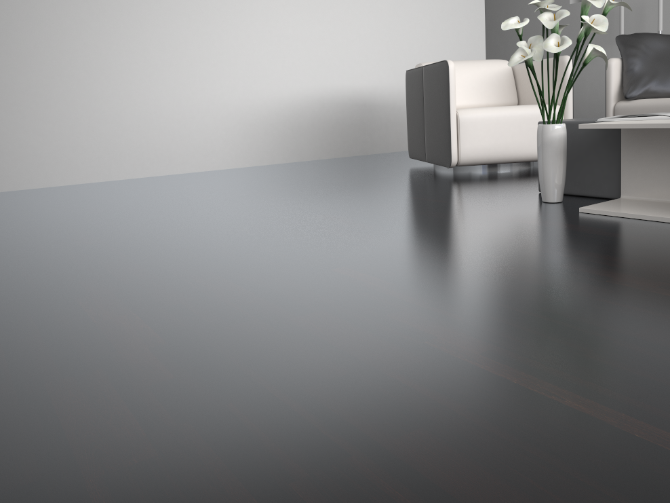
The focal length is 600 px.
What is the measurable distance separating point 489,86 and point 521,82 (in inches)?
8.1

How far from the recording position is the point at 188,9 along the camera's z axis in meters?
4.19

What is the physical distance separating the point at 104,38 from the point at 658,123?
11.4ft

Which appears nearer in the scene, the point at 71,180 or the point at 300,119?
the point at 71,180

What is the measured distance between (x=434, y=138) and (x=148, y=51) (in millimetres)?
2132

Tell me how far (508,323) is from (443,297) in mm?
189

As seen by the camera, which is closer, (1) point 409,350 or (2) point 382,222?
(1) point 409,350

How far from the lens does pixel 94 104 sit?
397 centimetres

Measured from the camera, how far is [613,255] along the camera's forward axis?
1549mm

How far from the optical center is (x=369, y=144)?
5.30 metres

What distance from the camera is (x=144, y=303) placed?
136cm

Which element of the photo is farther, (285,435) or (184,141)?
(184,141)

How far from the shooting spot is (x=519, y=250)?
1646mm

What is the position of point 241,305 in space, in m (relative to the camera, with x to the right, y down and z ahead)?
(-0.20, 0.11, 1.31)

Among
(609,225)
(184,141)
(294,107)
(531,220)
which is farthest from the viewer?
(294,107)

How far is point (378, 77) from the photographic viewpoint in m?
5.23

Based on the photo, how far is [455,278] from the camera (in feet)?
4.66

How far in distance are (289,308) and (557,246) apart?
83cm

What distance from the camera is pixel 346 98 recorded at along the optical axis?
5074 millimetres

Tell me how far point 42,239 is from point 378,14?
12.7 feet

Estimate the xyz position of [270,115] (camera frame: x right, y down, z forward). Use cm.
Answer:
(-52, -109, 471)

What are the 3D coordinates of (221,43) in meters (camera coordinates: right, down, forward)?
(-0.86, -1.57, 4.38)

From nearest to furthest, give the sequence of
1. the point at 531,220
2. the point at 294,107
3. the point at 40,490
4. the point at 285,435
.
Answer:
the point at 40,490 → the point at 285,435 → the point at 531,220 → the point at 294,107
